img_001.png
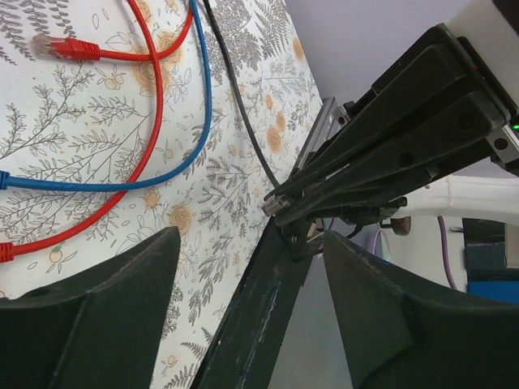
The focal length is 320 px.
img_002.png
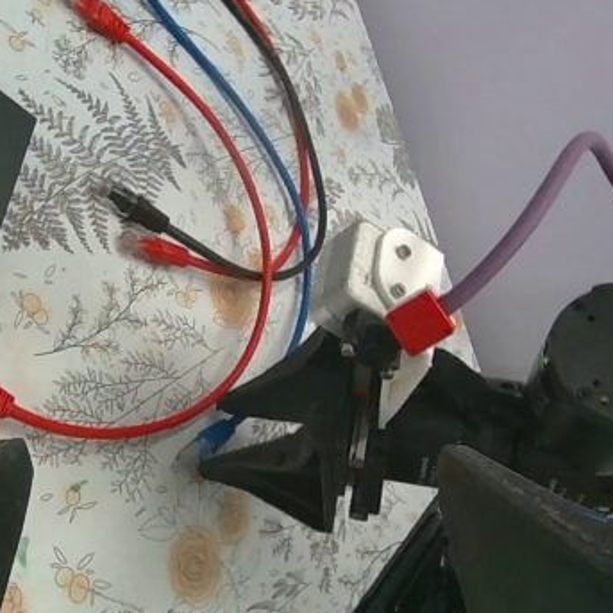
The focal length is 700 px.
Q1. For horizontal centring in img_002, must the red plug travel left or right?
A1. right

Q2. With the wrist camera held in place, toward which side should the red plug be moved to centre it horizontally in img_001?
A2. right

